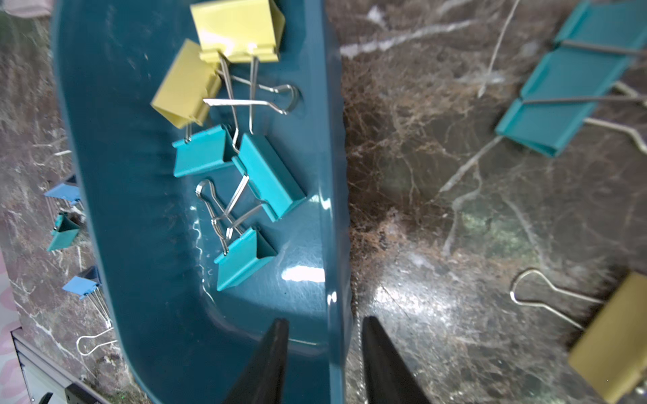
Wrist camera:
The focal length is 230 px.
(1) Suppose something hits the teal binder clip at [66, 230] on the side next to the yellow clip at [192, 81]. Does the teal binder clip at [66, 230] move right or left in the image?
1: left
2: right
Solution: 1
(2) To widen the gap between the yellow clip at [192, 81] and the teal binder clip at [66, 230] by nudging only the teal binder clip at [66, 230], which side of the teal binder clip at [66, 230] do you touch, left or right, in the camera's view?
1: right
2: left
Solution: 1
